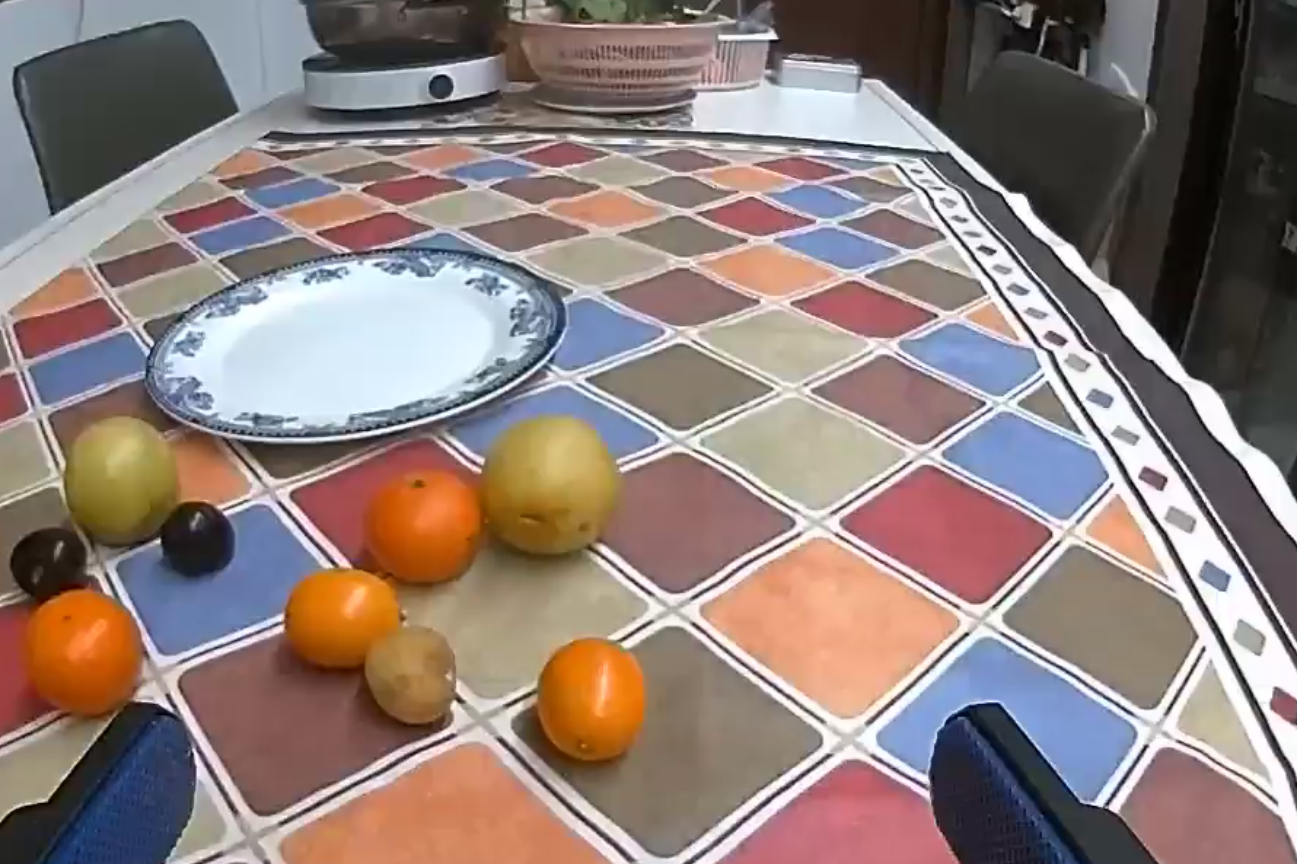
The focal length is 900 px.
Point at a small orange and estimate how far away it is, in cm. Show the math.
Pixel: (593, 685)
Opposite edges: (590, 640), (590, 761)
Apparent span = 761 - 640 = 121 px
Real span ≈ 3.3 cm
Depth = focal length × real span / apparent span = 900 × 3.3 / 121 = 24.5 cm
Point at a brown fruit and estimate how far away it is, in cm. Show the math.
Pixel: (407, 672)
Opposite edges: (408, 625), (408, 723)
Apparent span = 723 - 625 = 98 px
Real span ≈ 2.8 cm
Depth = focal length × real span / apparent span = 900 × 2.8 / 98 = 25.7 cm
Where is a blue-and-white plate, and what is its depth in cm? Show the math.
Pixel: (400, 337)
Opposite edges: (147, 371), (564, 320)
Apparent span = √((564 - 147)² + (371 - 320)²) = 420 px
Real span ≈ 21.5 cm
Depth = focal length × real span / apparent span = 900 × 21.5 / 420 = 46.1 cm
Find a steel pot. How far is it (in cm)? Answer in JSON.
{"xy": [407, 21], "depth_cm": 89.7}
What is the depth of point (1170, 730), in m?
0.235
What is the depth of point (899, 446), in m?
0.379
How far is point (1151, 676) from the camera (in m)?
0.255
